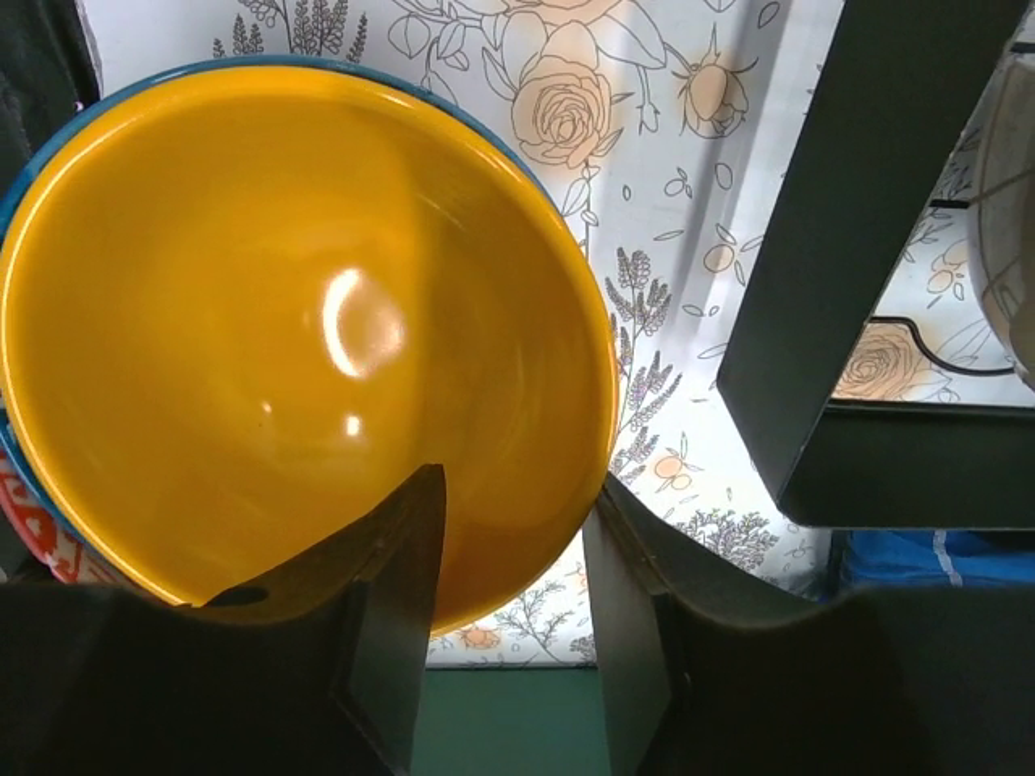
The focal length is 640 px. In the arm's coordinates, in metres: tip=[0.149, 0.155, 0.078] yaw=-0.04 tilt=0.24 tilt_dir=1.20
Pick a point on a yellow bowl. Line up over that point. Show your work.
Yellow bowl: at (288, 291)
Going straight down, the gripper lands at: (512, 476)
Error right in the picture ≈ -0.050 m
Error up in the picture ≈ 0.035 m
Picture right, in the arm's axes = (cos(yaw), sin(yaw)) = (cos(-0.04), sin(-0.04)) = (0.999, -0.040)
Picture up, in the arm's axes = (-sin(yaw), cos(yaw)) = (0.040, 0.999)
Move = error right × picture right + error up × picture up = -0.050 × (0.999, -0.040) + 0.035 × (0.040, 0.999) = (-0.049, 0.037) m
Target = tip + move = (0.149, 0.155) + (-0.049, 0.037) = (0.100, 0.192) m
Distance to move = √((-0.049)² + 0.037²) = 0.061 m
Already lined up (within 0.02 m)? 0.061 ≥ 0.02, so no
